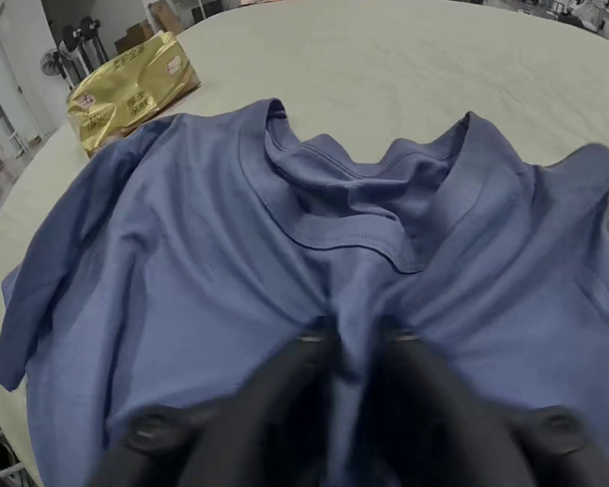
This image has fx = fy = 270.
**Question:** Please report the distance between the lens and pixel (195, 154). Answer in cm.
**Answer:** Roughly 20.0 cm

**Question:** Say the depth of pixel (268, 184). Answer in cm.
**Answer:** Roughly 17.3 cm

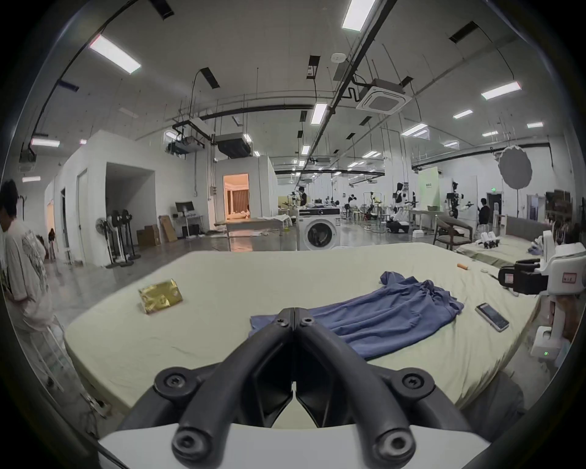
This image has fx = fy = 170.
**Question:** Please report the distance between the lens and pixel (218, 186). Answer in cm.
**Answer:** Roughly 681.8 cm

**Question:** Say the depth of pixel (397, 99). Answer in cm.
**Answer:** Roughly 259.0 cm

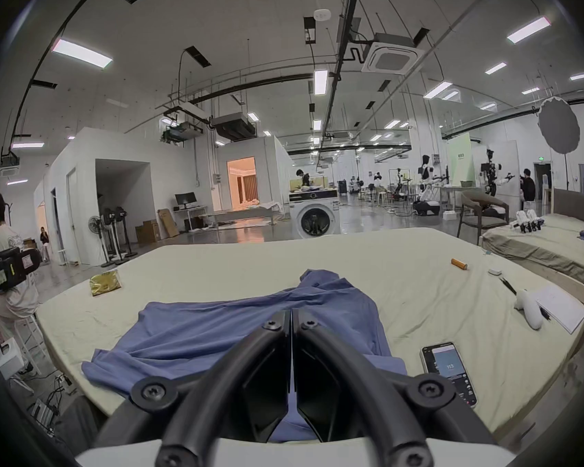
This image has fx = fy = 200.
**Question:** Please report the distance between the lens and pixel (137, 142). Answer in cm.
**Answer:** Roughly 401.4 cm

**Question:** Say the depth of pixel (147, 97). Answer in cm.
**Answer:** Roughly 477.4 cm

